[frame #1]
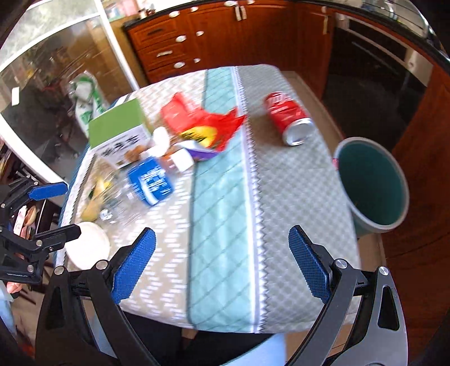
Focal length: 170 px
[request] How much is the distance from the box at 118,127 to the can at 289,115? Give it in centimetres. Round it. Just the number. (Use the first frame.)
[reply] 26
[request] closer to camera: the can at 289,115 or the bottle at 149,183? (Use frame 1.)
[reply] bottle
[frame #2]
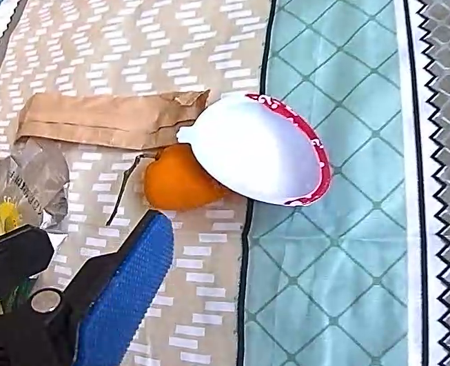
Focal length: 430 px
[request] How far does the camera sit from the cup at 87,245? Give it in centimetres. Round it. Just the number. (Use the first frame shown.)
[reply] 22
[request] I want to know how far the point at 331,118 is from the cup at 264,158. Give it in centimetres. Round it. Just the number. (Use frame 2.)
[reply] 4
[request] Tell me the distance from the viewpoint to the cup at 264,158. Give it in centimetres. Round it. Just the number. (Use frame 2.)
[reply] 20
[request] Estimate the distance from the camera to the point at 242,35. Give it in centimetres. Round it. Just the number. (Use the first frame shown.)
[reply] 93
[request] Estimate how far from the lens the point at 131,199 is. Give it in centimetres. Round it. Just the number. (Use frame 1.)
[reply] 27
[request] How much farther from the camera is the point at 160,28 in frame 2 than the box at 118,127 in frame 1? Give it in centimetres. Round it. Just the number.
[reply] 7
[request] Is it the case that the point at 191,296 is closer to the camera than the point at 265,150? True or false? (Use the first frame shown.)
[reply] True
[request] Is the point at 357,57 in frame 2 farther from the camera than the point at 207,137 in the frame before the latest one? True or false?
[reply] False
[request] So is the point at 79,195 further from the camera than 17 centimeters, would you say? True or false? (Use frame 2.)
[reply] True
